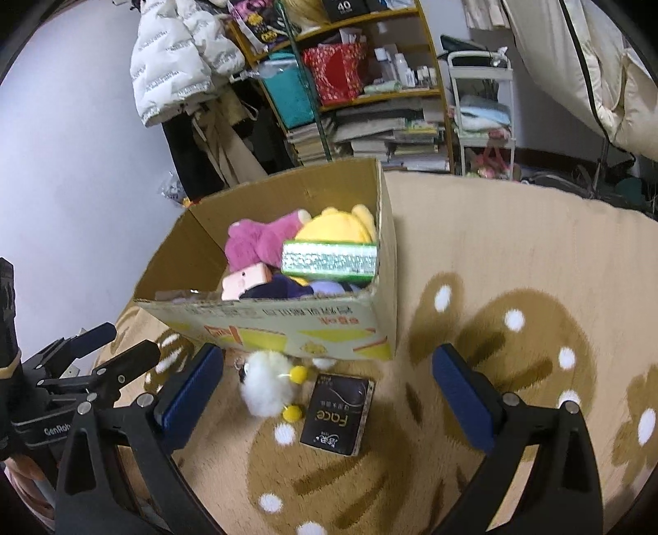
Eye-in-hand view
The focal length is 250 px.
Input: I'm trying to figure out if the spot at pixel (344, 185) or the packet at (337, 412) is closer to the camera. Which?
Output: The packet at (337, 412)
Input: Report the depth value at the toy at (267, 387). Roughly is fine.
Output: 188 millimeters
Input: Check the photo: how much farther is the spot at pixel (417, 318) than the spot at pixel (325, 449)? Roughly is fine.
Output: 63 millimeters
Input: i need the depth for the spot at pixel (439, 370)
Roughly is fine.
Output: 98 millimeters
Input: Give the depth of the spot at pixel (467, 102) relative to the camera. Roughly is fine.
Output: 610 millimeters
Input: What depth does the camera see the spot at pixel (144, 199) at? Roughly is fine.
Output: 975 millimeters
